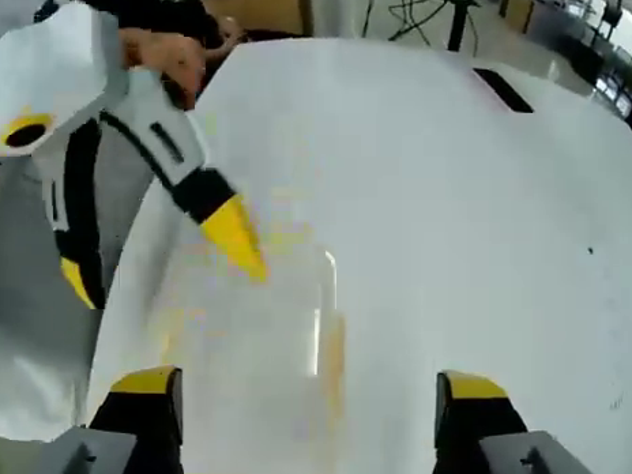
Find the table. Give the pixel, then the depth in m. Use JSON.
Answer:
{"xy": [470, 230], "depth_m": 0.277}

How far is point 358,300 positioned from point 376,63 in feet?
1.462

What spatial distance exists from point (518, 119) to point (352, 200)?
0.376 metres

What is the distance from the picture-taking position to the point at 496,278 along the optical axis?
24.9 cm

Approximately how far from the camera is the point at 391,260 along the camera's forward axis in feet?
0.867

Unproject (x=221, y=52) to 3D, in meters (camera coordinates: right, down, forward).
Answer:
(-0.277, -0.561, 0.706)

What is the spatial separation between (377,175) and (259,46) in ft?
1.479

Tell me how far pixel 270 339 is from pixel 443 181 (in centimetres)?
25.4

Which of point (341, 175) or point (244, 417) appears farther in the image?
point (341, 175)

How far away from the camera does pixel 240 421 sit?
0.641 feet

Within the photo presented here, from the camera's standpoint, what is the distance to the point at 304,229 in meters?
0.284

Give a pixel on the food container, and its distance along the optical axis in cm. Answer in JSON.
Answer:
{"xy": [258, 373], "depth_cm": 21.7}

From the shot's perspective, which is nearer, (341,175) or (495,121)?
(341,175)

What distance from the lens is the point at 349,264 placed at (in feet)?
0.864

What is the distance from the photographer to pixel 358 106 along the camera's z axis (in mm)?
385

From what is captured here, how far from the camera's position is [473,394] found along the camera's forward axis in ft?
0.259

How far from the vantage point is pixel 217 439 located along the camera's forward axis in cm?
18.7

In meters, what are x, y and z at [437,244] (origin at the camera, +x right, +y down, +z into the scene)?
(0.122, 0.007, 0.270)

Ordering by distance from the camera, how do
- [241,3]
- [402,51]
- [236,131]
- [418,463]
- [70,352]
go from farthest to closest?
[241,3], [402,51], [236,131], [70,352], [418,463]
